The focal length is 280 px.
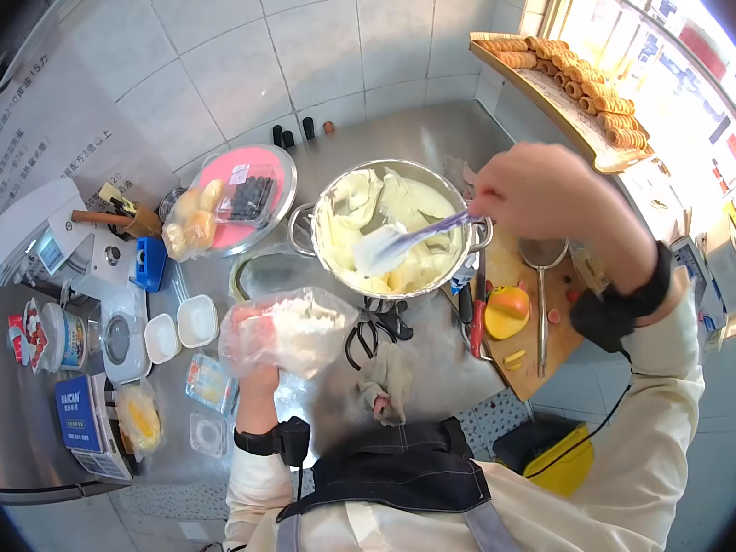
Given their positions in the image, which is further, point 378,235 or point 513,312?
point 513,312

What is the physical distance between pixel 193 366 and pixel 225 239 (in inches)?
11.51

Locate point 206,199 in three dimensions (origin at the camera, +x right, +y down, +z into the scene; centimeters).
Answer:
(-30.7, -14.6, 46.3)

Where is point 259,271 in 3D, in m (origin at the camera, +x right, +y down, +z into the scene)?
(-0.248, -0.009, 0.612)

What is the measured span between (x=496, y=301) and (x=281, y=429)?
44.5 cm

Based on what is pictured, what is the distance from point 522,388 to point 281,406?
0.501 m

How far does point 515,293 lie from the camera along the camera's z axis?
0.516 meters

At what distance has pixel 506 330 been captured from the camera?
513 mm

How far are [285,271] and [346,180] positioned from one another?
11.14 inches

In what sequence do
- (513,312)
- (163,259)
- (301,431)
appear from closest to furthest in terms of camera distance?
(301,431) → (513,312) → (163,259)

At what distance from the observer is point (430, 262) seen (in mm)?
525

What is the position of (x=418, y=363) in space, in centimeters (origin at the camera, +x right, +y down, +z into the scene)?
(10.1, 17.5, 53.9)

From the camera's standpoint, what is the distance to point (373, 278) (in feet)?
1.626

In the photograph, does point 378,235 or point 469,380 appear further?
point 469,380

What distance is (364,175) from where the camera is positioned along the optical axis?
1.485 ft

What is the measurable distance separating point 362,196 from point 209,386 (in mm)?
508

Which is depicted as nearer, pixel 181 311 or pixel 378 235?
pixel 378 235

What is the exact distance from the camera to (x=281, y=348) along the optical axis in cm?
25.1

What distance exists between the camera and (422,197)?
492mm

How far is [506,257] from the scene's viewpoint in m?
0.578

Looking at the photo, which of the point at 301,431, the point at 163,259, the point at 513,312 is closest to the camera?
the point at 301,431

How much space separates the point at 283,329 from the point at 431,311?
378mm

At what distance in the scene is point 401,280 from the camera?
502mm
